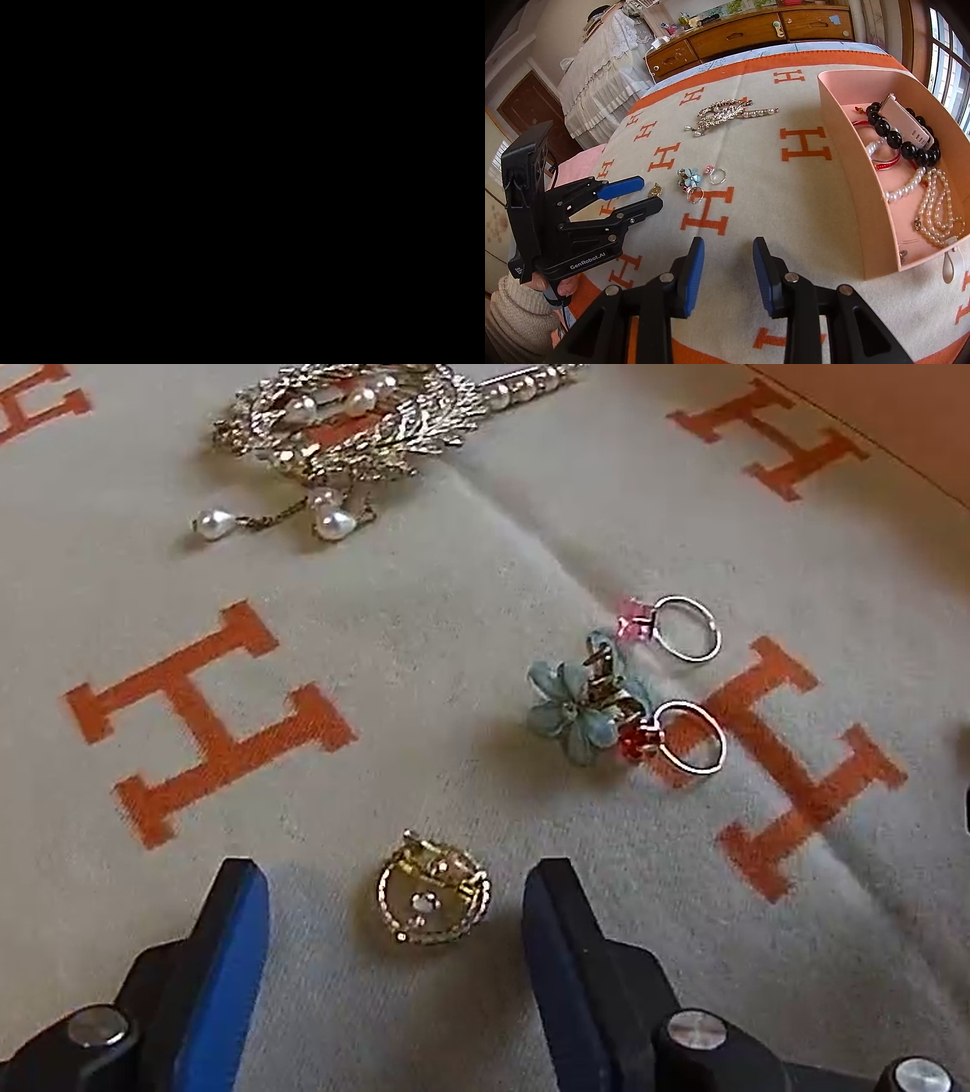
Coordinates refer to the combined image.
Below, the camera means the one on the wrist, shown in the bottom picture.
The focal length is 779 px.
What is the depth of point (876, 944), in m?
0.116
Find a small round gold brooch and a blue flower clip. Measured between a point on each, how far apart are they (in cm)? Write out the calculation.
Small round gold brooch: at (431, 905), depth ≈ 12.7 cm
Blue flower clip: at (573, 699), depth ≈ 13.9 cm
Difference across the image ≈ 4.4 cm
Depth difference = 13.9 - 12.7 = 1.2 cm
Total distance = √(difference across the image² + depth difference²) = √(4.4² + 1.2²) = 4.6 cm
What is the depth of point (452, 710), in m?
0.151
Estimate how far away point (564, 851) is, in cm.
13.3
